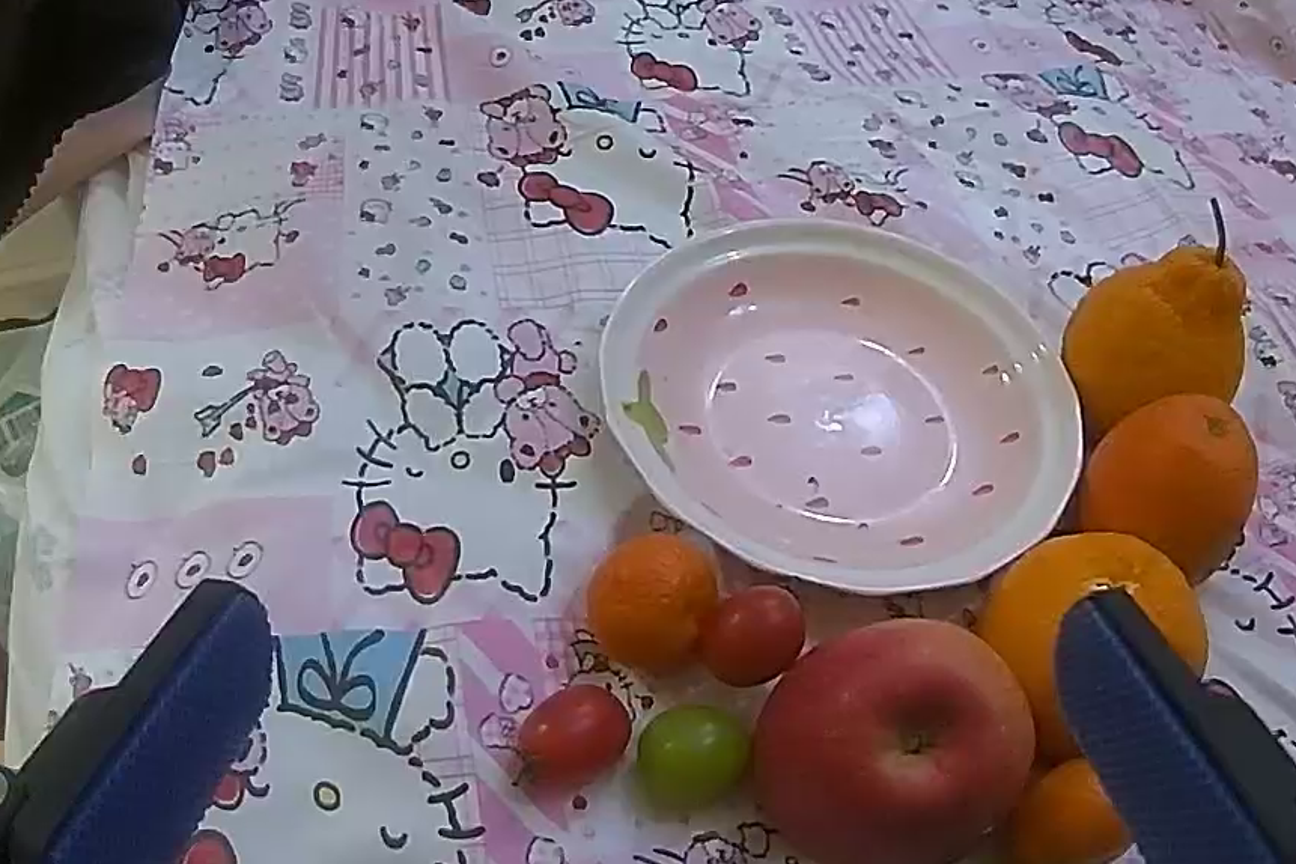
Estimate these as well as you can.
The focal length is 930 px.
1. So that the arms' paths don't cross, which object should the left-hand arm in the image handle, the round orange at (658, 587) or the red apple at (893, 744)?
Options: the red apple | the round orange
the round orange
2. Looking at a see-through print of this image from the printed side, is the red apple at (893, 744) to the right or left of the round orange at (658, 587)?
Options: left | right
right
